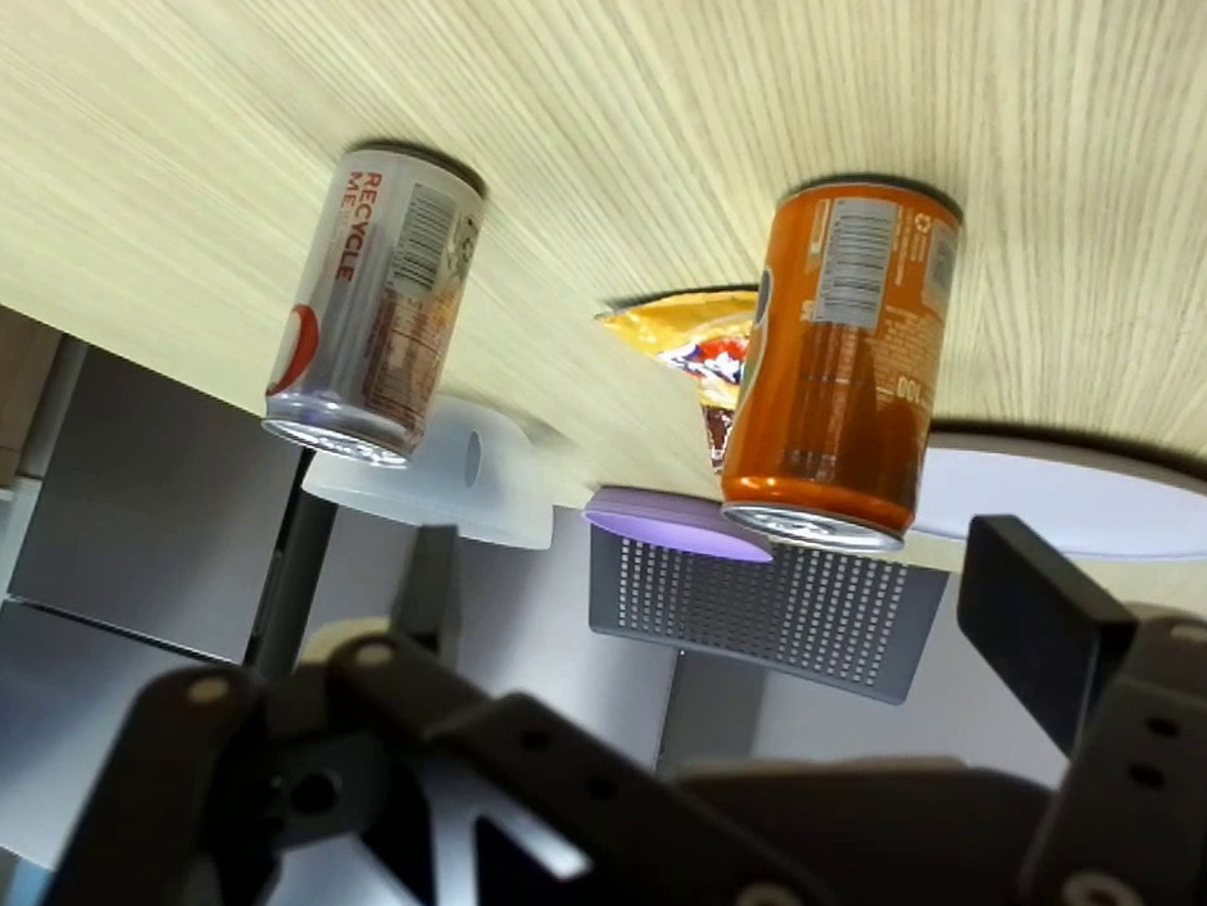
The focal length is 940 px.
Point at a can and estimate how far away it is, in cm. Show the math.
Pixel: (393, 245)
Edge pixels: (301, 279), (453, 323)
Size in pixels = sqrt((453 - 301)**2 + (323 - 279)**2) = 158 px
Actual size ~ 5.0 cm
Depth = focal length * actual size / size in pixels = 940 * 5.0 / 158 = 29.7 cm
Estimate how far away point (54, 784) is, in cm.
214.5
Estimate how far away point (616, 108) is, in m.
0.249
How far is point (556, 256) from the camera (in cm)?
35.5
